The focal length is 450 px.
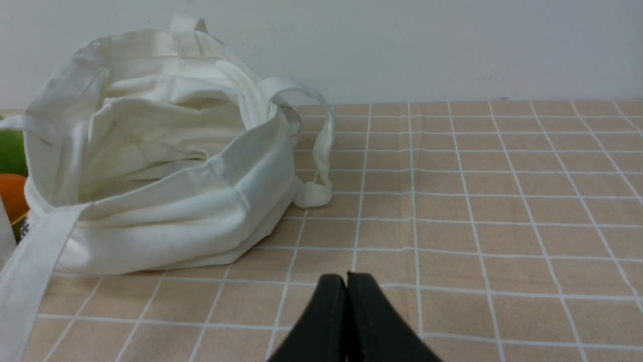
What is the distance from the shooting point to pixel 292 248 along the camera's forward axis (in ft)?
1.274

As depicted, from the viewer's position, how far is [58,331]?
0.332 metres

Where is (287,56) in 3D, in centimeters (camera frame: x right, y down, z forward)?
(-5.6, -16.9, 57.9)

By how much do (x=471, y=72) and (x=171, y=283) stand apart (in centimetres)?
42.7

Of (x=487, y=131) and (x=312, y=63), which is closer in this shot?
(x=487, y=131)

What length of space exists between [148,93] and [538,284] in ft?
1.192

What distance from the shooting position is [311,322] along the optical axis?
0.090m

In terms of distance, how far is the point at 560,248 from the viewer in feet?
1.195

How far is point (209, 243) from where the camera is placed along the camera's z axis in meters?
0.328

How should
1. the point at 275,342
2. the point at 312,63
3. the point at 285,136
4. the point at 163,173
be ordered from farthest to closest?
the point at 312,63
the point at 163,173
the point at 285,136
the point at 275,342

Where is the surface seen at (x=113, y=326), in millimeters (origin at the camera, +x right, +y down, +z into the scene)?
(-158, 99, 333)

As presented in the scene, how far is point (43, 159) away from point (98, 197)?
0.077 m

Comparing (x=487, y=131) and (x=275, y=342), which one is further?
(x=487, y=131)

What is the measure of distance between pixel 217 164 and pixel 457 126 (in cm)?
32.7

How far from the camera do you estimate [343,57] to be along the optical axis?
573 mm

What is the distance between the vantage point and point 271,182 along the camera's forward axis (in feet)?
1.141

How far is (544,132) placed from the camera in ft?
1.691

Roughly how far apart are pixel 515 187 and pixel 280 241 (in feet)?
0.748

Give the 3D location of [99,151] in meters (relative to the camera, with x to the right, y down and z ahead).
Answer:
(-0.207, -0.034, 0.409)

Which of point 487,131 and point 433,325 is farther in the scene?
point 487,131

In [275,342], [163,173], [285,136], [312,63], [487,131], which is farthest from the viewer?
[312,63]

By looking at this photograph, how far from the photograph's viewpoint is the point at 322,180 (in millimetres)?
421

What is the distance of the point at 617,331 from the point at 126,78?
439 mm
